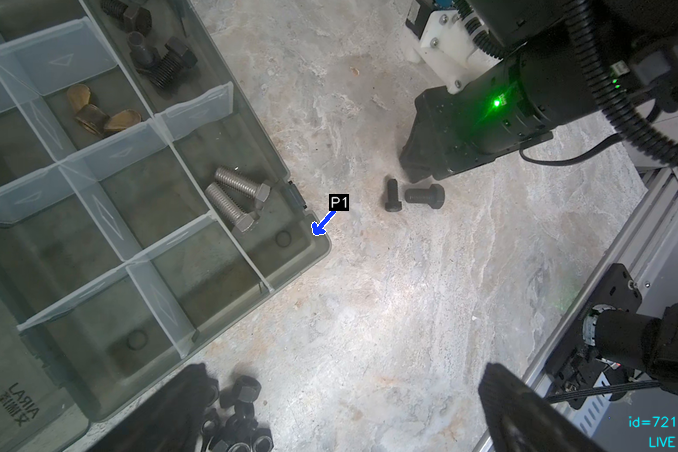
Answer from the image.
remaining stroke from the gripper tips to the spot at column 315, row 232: 16.7 cm
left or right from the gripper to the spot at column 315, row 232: left
